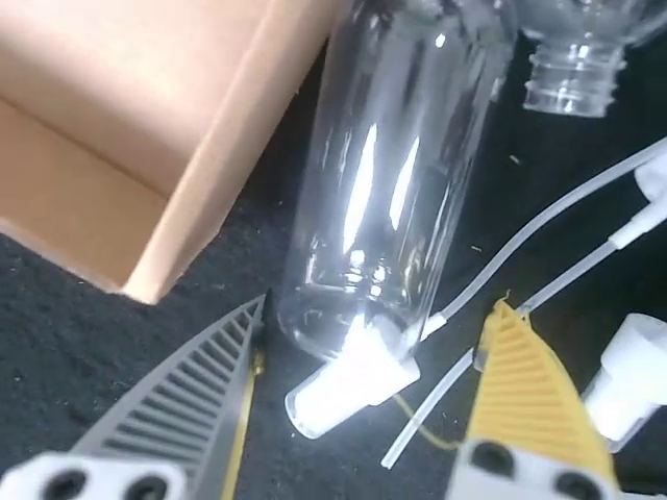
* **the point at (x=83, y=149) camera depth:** 15 cm
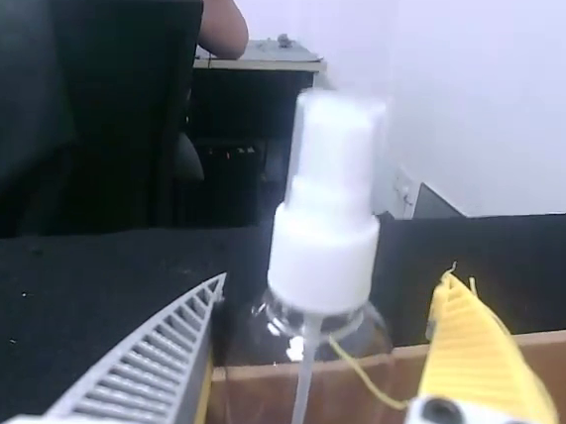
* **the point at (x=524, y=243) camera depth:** 35 cm
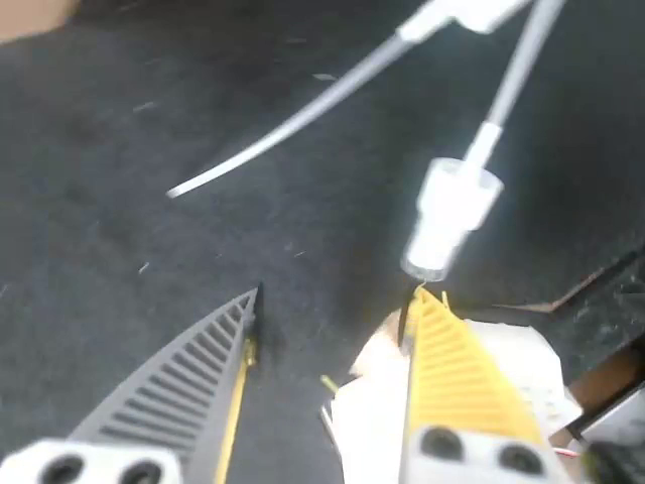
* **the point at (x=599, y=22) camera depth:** 15 cm
